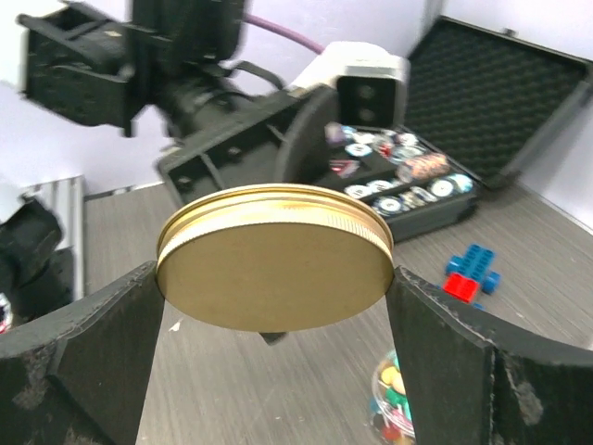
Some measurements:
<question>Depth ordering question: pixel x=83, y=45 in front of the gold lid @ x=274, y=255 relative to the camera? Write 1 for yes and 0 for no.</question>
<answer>0</answer>
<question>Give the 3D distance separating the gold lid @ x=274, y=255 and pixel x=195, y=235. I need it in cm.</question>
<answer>2.4cm</answer>
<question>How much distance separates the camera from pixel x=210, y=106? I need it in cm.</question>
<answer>24.4cm</answer>
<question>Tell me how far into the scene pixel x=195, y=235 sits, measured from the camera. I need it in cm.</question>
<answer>11.4cm</answer>
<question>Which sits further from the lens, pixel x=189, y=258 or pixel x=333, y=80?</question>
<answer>Pixel x=333, y=80</answer>
